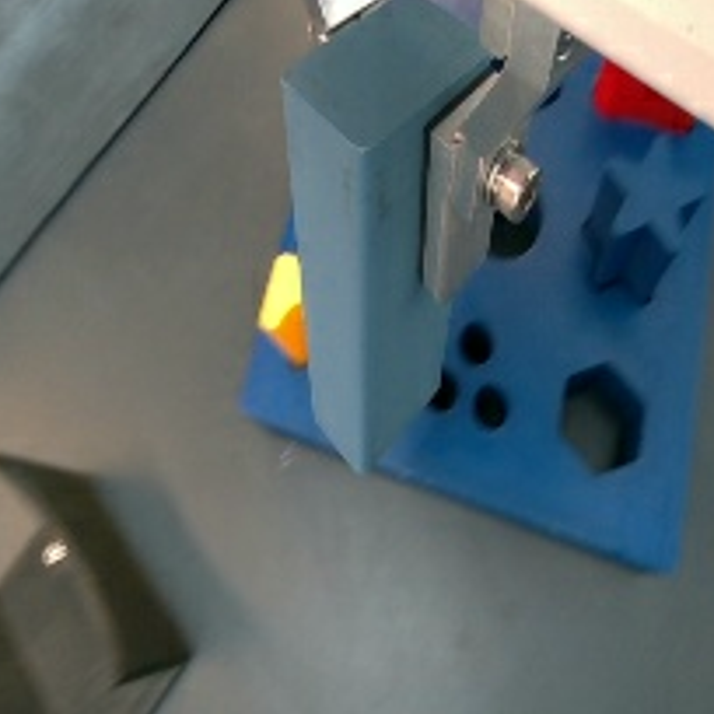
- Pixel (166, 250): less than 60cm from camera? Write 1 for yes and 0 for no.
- 1
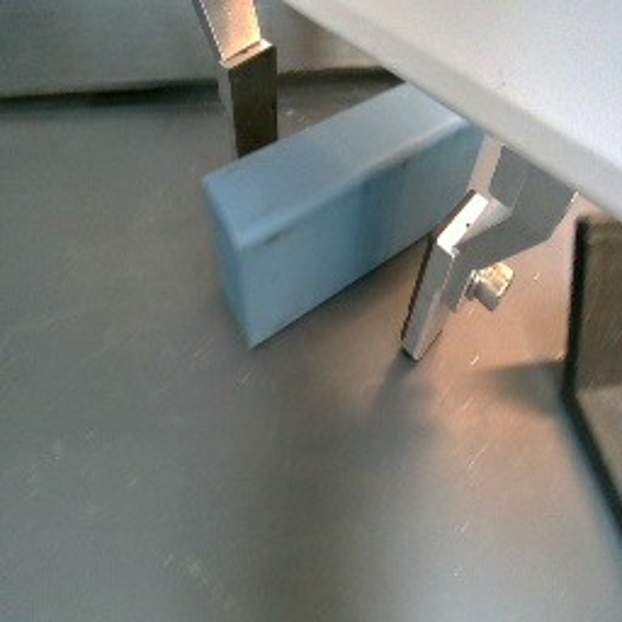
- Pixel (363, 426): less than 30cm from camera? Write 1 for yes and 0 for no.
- 1
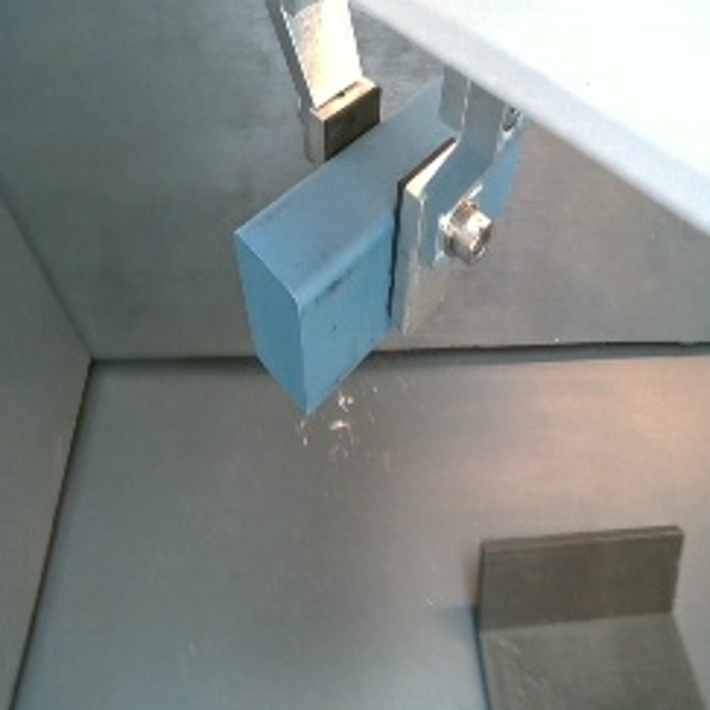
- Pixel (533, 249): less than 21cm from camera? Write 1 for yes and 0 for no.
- 0
